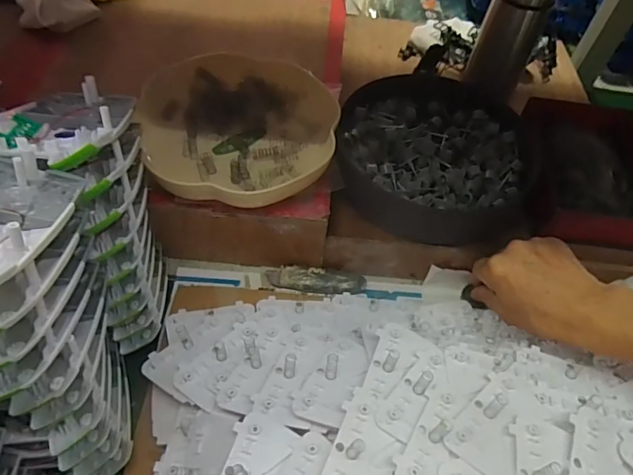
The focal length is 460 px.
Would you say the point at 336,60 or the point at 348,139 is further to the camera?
the point at 336,60

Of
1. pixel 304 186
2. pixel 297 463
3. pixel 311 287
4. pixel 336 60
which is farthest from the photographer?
pixel 336 60

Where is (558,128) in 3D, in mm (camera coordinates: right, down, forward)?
(264, -118, 493)

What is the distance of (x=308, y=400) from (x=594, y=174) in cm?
37.0

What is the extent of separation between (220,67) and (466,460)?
447 mm

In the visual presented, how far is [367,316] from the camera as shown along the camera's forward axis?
1.500 ft

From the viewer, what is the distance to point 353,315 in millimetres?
456

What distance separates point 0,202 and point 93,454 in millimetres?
200

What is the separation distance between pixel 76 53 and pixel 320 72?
29.6cm

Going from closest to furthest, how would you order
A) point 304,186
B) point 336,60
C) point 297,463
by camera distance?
point 297,463, point 304,186, point 336,60

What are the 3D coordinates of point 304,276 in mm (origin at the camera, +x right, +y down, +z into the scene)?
(-12, 42, 484)

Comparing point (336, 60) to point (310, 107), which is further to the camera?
point (336, 60)

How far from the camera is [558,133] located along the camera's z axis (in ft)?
1.613

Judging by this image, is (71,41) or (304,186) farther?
(71,41)

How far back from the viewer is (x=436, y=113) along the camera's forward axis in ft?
1.844

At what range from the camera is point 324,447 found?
316mm

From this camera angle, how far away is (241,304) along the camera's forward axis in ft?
1.517

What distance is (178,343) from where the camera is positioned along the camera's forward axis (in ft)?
1.355

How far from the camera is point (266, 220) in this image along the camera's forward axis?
1.439 feet

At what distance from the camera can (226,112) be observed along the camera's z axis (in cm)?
48.9

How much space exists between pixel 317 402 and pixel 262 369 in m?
0.057

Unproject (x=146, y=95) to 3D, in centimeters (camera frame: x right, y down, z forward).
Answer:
(-17.5, -14.6, 47.9)

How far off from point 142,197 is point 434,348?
0.269m
